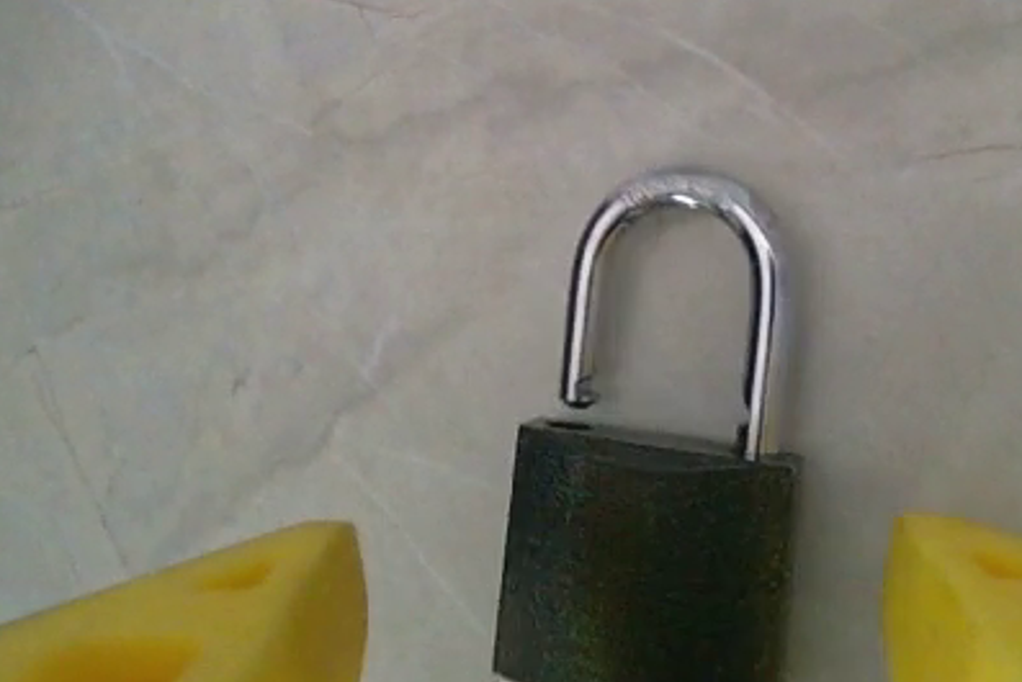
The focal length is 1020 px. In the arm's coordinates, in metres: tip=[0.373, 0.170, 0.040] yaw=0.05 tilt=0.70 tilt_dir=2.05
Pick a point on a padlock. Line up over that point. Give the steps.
Padlock: pixel (647, 567)
Going straight down, the gripper lands at: (664, 546)
Offset right in the image ≈ -0.002 m
Offset up in the image ≈ -0.003 m
Image right, in the arm's axes = (cos(yaw), sin(yaw)) = (cos(0.05), sin(0.05)) = (0.999, 0.050)
Image up, in the arm's axes = (-sin(yaw), cos(yaw)) = (-0.050, 0.999)
Move = offset right × image right + offset up × image up = -0.002 × (0.999, 0.050) + (-0.003) × (-0.050, 0.999) = (-0.002, -0.003) m
Goal = tip + move = (0.373, 0.170) + (-0.002, -0.003) = (0.371, 0.167) m
Length of the move = √((-0.002)² + (-0.003)²) = 0.004 m
Already lined up (within 0.02 m)? 0.004 < 0.02, so yes
